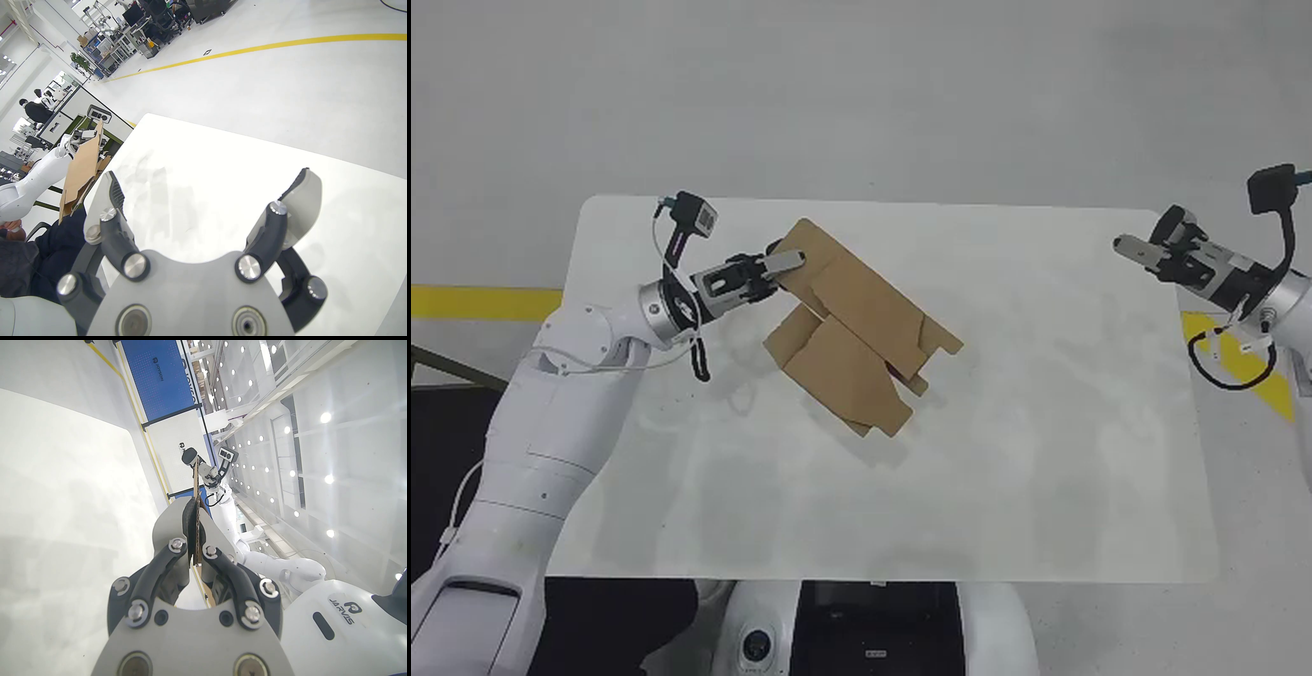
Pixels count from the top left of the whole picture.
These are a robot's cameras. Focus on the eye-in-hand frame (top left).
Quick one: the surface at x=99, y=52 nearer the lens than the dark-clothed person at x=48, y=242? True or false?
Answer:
false
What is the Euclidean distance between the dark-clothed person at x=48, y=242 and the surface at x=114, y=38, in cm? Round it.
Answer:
Looks like 621 centimetres.
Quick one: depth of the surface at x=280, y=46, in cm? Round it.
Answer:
Somewhere near 175 centimetres.
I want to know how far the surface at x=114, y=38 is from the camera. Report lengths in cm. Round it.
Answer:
The camera is 467 centimetres from the surface at x=114, y=38.
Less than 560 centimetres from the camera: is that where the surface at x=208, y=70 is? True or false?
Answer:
true
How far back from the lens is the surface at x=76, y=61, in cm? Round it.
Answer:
Approximately 516 centimetres.
